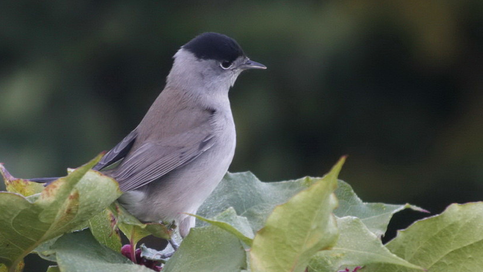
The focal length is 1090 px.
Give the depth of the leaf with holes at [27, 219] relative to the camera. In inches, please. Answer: 16.7in
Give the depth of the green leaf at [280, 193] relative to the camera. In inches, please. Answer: 20.2in
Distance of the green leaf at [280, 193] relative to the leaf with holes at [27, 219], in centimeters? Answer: 13.8cm
